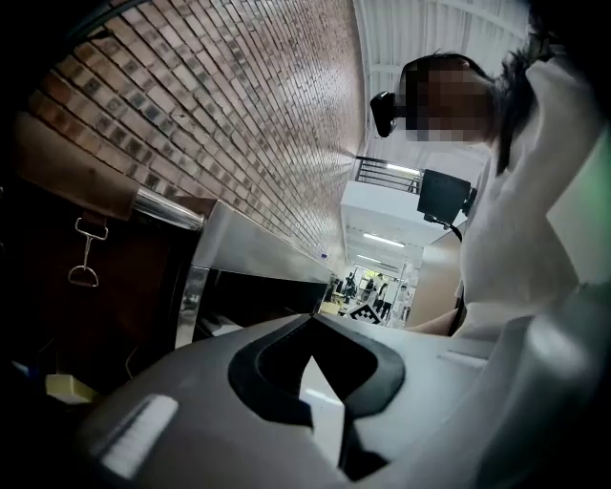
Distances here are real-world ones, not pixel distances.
Operator: How distant is the point at column 338, row 114 from the point at column 368, row 259?
Robot: About 4.49 m
Operator: Check whether the brick wall at column 239, row 116 lies at a greater depth than the point at column 375, row 174. Return a boolean.
Robot: False
Operator: what's the gap in depth from the point at column 190, row 334 to the point at column 408, row 181
Robot: About 2.63 m
